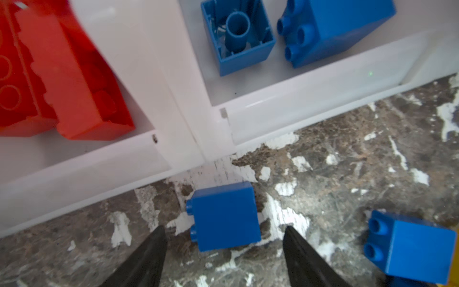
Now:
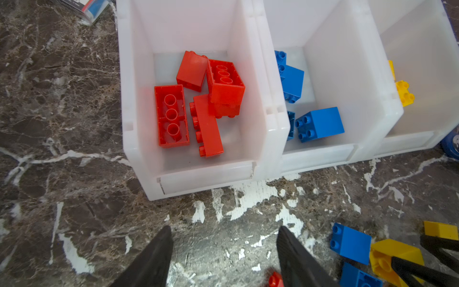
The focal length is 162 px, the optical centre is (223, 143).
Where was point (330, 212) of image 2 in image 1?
[363, 192]
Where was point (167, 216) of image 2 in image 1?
[71, 243]
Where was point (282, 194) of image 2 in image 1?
[264, 177]
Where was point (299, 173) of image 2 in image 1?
[296, 133]
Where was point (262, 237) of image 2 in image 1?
[234, 253]
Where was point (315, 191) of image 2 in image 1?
[330, 161]
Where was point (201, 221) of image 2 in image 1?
[127, 243]
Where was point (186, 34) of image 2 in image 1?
out of view
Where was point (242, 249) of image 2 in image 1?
[201, 276]
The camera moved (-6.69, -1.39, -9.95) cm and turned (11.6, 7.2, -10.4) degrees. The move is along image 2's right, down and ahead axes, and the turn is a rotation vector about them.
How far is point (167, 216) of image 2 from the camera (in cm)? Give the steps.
In image 1: (71, 243)
Lens distortion: small, but non-square pixels can throw off triangulation
Estimated depth ≈ 18.4 cm
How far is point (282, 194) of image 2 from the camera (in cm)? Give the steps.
In image 1: (264, 177)
Lens distortion: small
With the camera's turn undone = (264, 177) rotated by (-11.6, -7.2, 10.4) degrees = (235, 217)
Disparity in x = 235 − 282 = -47 px
Pixels from centre = 235 − 223 = 12 px
Depth = (focal length × move right − pixels from centre × move ahead) / disparity = (162 × (-6.69) − 12 × (-9.95)) / (-47) = (-1083.78 − (-119.4)) / (-47) = -964.38 / (-47) = 20.5 cm
